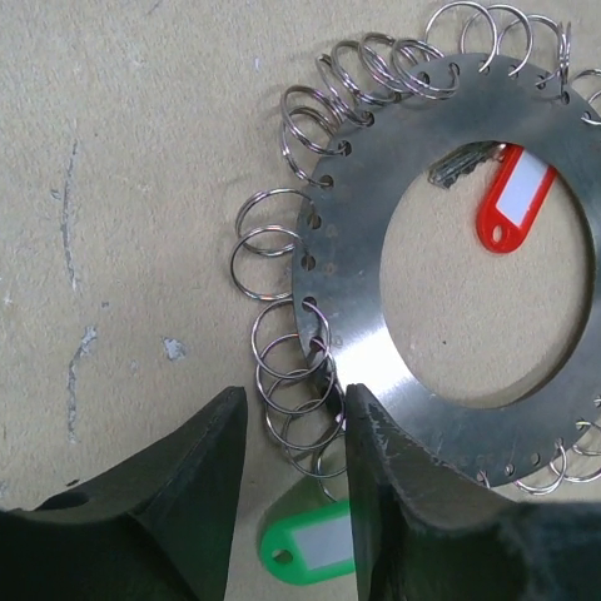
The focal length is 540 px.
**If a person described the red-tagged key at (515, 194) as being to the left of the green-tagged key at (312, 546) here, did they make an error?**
Yes.

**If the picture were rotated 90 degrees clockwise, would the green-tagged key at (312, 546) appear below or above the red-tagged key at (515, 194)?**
Above.

